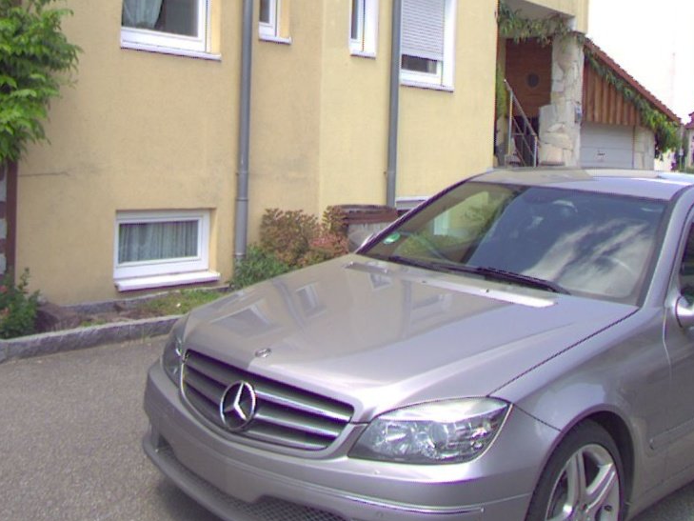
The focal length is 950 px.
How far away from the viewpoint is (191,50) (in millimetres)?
8141

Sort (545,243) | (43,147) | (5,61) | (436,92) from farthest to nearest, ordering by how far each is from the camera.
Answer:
(436,92) → (43,147) → (5,61) → (545,243)

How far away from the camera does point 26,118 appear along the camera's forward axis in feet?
20.4

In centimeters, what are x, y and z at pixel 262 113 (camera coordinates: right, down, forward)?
(-82, -136, 901)

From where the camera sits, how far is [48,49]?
5.83 metres

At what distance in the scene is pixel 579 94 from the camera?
15174 millimetres

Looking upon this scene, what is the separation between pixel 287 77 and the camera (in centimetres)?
929

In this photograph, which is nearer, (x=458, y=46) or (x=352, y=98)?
(x=352, y=98)

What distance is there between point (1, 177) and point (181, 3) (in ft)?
10.8

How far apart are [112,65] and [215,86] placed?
1.24 m

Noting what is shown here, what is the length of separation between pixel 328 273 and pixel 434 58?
838cm

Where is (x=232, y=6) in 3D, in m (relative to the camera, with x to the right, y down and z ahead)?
(-1.06, -2.26, 8.54)

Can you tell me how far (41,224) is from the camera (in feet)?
23.1

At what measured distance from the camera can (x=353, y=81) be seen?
33.5 ft

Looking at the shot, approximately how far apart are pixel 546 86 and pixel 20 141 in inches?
433

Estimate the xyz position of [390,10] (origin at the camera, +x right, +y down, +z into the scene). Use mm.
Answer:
(487, -2728, 10634)

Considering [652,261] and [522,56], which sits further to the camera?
[522,56]

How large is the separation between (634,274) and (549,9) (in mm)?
11534

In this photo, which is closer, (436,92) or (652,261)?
(652,261)

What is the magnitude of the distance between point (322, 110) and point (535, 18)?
5228 millimetres

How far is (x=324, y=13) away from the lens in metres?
9.67

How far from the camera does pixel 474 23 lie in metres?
12.3

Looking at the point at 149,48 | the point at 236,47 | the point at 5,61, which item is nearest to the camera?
the point at 5,61
